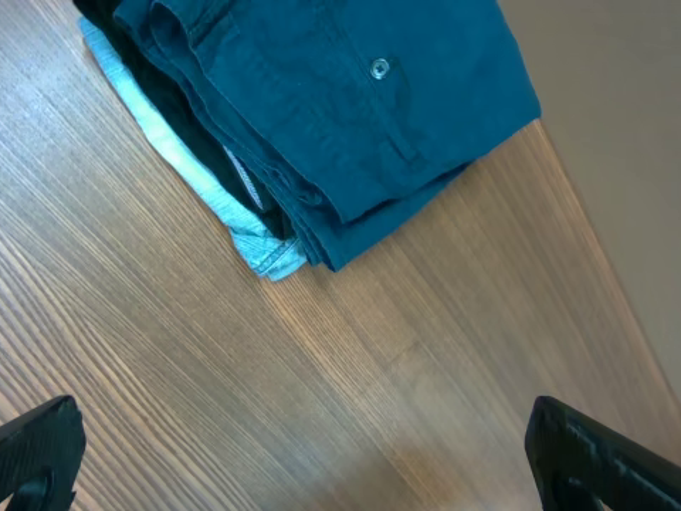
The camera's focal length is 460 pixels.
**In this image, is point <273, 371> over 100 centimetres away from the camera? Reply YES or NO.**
NO

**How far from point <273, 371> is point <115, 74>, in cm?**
27.4 centimetres

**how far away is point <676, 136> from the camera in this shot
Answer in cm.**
45.9 centimetres

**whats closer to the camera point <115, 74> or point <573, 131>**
point <115, 74>

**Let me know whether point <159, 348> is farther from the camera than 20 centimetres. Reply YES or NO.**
YES

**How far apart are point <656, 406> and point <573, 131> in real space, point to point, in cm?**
42.2 centimetres

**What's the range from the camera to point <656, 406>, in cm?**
67.5 centimetres

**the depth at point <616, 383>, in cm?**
63.4 centimetres

